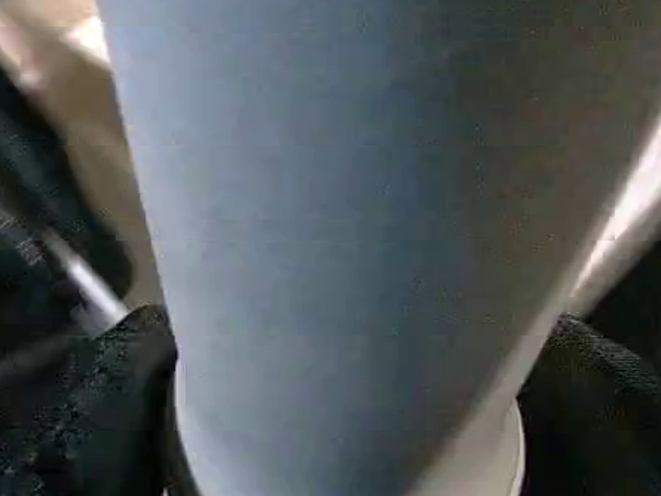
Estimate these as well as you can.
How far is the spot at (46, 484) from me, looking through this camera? approximately 2.4 in
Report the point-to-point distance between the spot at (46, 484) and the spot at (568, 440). approximately 2.5 in
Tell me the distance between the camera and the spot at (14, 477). approximately 2.4 in
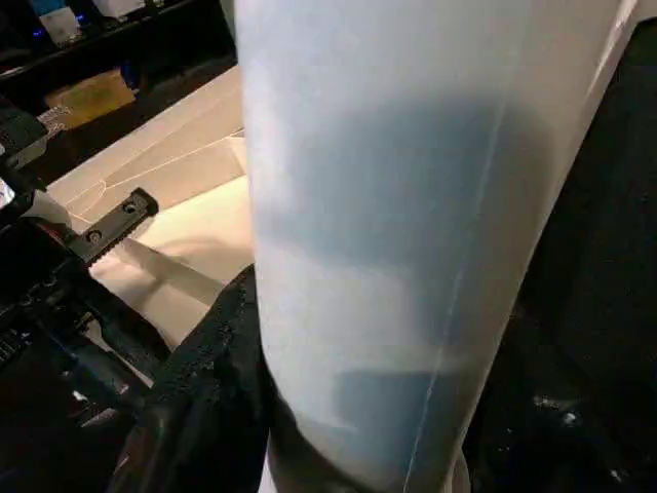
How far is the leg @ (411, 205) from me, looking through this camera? approximately 1.8 in
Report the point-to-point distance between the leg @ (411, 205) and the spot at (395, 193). approximately 0.1 in
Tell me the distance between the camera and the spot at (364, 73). approximately 1.5 in
